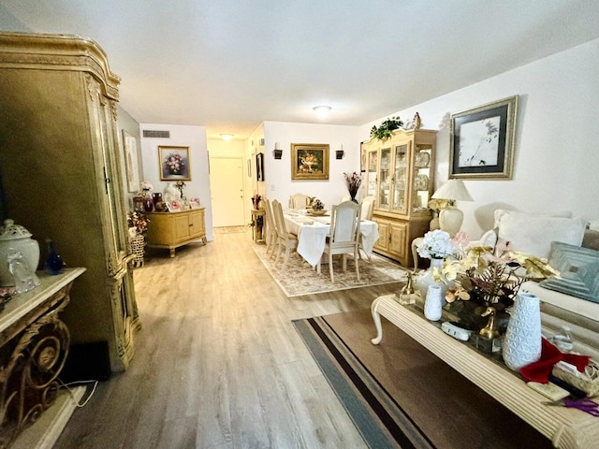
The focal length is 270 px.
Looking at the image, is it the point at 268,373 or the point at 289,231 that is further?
the point at 289,231

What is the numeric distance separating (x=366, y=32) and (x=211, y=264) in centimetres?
353

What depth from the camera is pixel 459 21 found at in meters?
1.92

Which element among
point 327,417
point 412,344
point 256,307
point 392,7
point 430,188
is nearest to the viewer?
point 327,417

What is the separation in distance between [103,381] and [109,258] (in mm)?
789

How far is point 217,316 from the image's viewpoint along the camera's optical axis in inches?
100

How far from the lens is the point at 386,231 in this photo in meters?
4.29

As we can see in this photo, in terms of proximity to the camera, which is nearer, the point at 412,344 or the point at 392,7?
the point at 392,7

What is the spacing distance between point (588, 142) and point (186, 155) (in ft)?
18.9

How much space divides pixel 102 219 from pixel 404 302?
78.9 inches

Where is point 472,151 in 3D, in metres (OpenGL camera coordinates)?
(2.13, 0.91, -3.30)

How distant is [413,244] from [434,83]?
1984mm

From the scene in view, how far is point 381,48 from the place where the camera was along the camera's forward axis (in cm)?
229

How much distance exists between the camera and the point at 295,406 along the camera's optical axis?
4.97 ft

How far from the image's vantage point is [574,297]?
1823 millimetres

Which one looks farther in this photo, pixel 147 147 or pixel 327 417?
pixel 147 147

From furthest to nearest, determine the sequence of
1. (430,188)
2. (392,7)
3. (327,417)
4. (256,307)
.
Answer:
(430,188) → (256,307) → (392,7) → (327,417)

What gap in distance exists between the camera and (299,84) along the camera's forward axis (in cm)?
315

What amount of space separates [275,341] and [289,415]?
69cm

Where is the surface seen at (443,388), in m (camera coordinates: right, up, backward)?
(0.88, -1.01, -1.64)

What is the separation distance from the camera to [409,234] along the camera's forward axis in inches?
152

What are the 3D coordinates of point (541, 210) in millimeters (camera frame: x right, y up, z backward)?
(2420, 136, -2680)

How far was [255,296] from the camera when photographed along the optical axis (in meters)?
2.96
